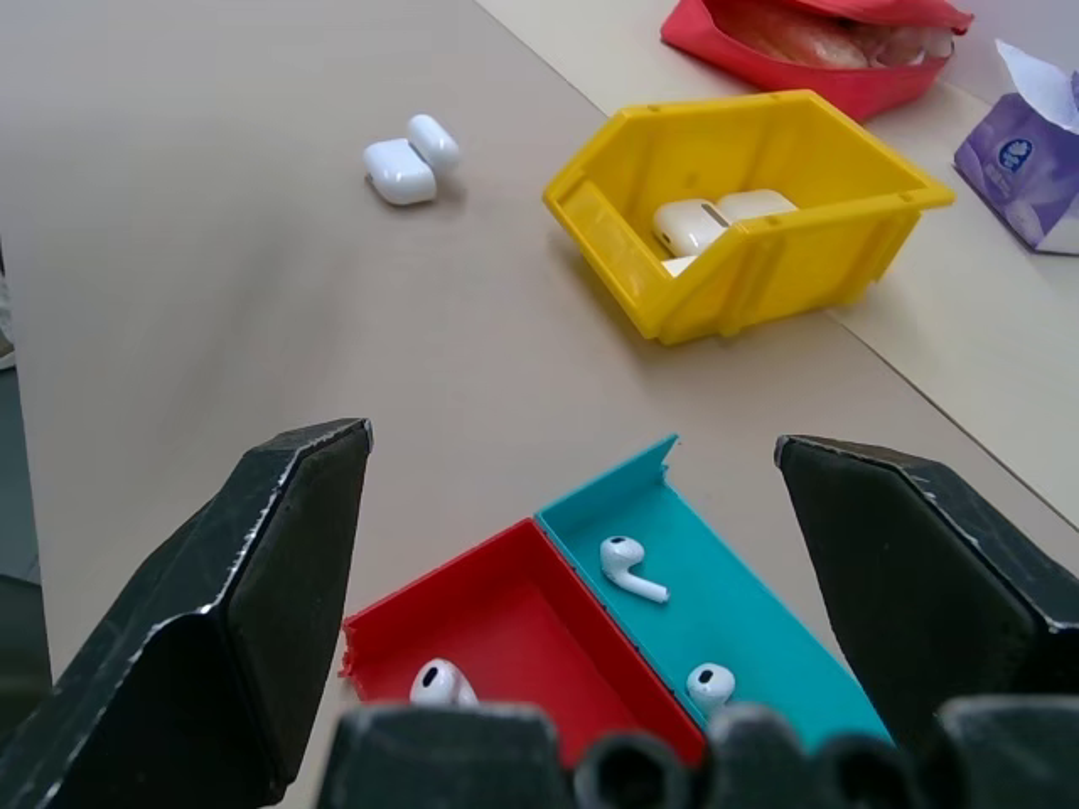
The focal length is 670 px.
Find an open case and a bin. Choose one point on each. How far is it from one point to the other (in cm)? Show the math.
Open case: at (412, 159), depth ≈ 38.6 cm
Bin: at (742, 280), depth ≈ 30.2 cm
Gap in the image plane ≈ 18.7 cm
Depth gap = 38.6 - 30.2 = 8.4 cm
Straight-line distance = √(gap in the image plane² + depth gap²) = √(18.7² + 8.4²) = 20.5 cm
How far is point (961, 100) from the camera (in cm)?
61.5
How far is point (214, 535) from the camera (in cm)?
6.2
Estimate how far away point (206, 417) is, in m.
0.27
